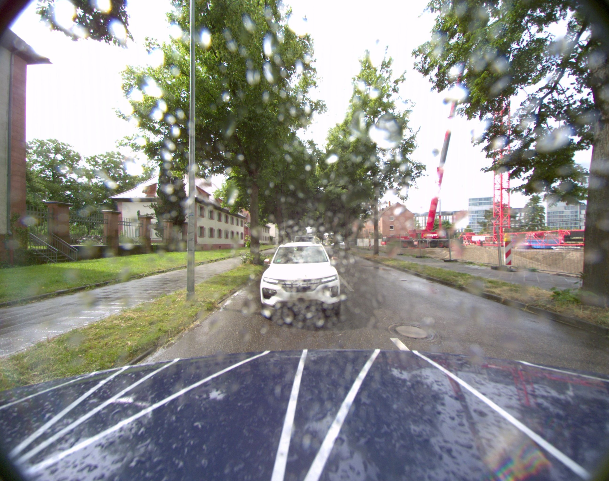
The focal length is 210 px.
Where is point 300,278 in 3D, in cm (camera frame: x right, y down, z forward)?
(-9, 67, 409)

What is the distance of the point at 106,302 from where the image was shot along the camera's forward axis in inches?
217

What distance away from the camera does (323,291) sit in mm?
3822

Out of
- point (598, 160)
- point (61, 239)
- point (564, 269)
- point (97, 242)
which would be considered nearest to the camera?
point (598, 160)

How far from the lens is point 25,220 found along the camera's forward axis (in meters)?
11.6

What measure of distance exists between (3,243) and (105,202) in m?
33.4

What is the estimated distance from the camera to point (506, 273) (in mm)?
9048

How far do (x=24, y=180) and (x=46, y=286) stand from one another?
1030 centimetres

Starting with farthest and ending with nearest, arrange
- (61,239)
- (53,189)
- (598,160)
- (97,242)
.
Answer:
(53,189) > (97,242) > (61,239) > (598,160)

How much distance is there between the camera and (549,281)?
730 cm

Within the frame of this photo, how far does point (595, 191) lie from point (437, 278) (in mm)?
5006

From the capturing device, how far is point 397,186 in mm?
18297

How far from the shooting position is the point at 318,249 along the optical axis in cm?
571

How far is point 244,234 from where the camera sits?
51.5 m

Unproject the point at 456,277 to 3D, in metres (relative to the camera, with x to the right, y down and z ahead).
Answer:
(5.93, 1.35, 8.38)

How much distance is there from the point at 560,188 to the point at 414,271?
5576 mm

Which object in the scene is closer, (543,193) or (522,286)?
(543,193)

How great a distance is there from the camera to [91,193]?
3220 centimetres

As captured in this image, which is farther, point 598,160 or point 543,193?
point 543,193

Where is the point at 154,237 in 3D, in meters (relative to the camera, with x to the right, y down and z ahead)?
(-20.45, -0.78, 28.97)

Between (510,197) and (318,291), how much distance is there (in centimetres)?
707

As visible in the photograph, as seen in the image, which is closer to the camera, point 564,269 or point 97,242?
point 97,242

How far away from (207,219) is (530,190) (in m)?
34.0
